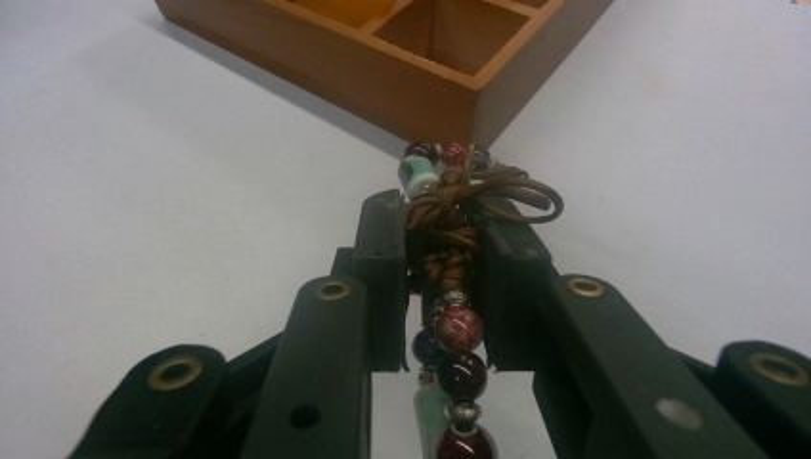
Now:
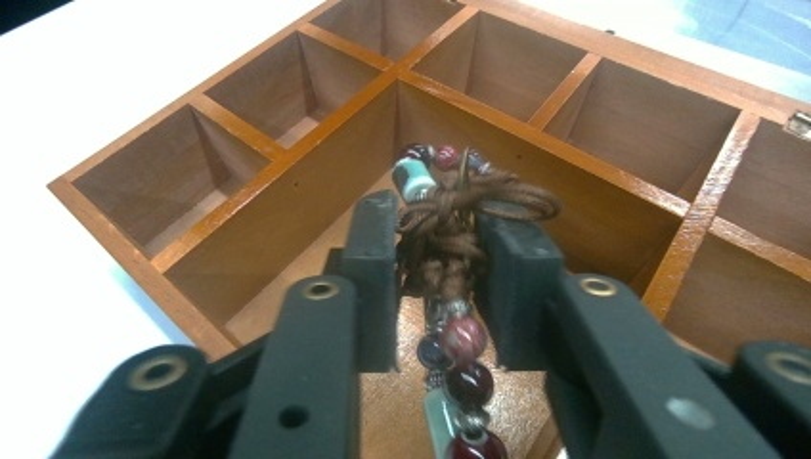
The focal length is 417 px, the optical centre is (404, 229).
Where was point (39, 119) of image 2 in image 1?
out of view
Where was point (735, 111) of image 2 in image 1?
out of view
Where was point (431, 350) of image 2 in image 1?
on the gripper
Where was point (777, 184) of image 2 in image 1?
out of view
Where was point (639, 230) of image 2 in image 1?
out of view
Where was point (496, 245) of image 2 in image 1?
on the gripper
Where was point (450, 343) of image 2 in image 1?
moved
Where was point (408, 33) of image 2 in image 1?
out of view
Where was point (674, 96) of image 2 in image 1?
out of view
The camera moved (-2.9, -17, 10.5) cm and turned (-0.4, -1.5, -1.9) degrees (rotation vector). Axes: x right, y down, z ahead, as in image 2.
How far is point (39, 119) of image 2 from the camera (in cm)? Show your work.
Same point in image 1: out of view, so can't triangulate
Estimated depth ≈ 25.3 cm
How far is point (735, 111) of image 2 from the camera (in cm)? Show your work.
Same point in image 1: out of view, so can't triangulate
Estimated depth ≈ 15.8 cm
